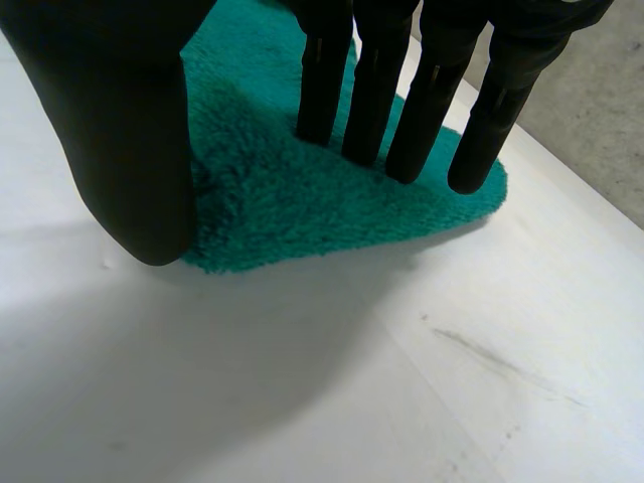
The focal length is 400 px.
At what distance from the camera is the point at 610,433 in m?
0.167

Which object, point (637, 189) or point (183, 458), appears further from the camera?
point (637, 189)

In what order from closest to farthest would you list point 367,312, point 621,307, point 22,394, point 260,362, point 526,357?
point 22,394
point 260,362
point 367,312
point 526,357
point 621,307

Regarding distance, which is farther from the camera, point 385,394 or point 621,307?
point 621,307

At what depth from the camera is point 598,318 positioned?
240 mm

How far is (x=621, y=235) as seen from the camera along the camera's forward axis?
0.427 metres

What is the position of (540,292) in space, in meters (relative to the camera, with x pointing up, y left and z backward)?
(-0.031, -0.128, -0.227)

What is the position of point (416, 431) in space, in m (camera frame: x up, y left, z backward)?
(-0.059, -0.030, -0.121)

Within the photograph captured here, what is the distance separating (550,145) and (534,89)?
0.085 metres

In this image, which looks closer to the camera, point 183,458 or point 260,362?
point 183,458

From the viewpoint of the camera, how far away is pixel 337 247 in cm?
16.4

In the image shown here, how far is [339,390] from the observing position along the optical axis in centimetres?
11.9

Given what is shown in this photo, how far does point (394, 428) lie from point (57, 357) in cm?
9.3

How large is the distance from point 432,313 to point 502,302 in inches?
2.24

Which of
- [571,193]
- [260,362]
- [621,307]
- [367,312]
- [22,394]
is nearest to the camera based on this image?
[22,394]

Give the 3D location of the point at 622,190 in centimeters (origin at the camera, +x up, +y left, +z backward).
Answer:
(6.4, -40.6, -52.4)

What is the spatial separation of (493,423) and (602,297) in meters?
0.187

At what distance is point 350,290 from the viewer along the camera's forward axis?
5.96 inches

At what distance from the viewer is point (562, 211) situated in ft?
1.210

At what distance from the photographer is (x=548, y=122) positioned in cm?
56.6

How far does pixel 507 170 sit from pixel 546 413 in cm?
26.8

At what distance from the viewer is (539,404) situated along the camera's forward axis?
6.21 inches

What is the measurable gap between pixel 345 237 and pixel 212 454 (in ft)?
0.319
